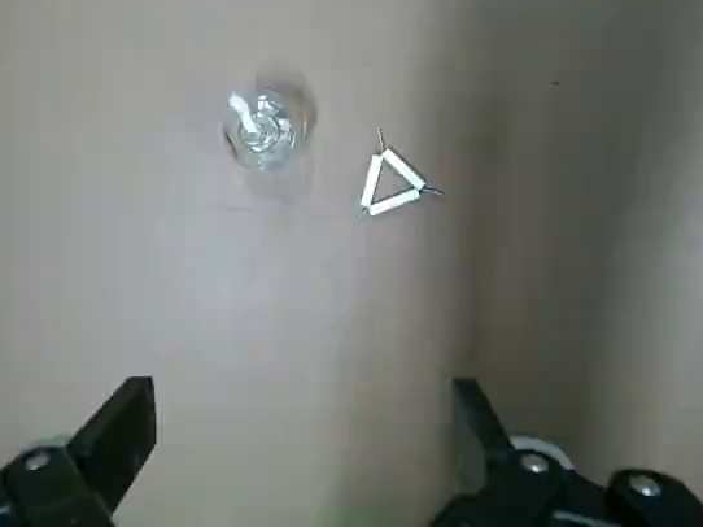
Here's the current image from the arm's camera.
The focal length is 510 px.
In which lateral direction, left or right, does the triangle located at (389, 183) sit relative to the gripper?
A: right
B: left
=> A
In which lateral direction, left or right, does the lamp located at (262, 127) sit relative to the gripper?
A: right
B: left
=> B
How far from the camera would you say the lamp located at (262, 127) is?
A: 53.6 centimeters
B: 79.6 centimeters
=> A
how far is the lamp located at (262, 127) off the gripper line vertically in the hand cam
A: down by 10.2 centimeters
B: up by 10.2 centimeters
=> B
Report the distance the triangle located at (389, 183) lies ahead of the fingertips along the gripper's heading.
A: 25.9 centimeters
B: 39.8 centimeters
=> B
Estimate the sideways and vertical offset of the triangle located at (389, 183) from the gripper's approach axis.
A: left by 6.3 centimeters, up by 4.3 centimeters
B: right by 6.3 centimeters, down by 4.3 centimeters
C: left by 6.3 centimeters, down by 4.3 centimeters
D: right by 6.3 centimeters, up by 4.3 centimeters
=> D
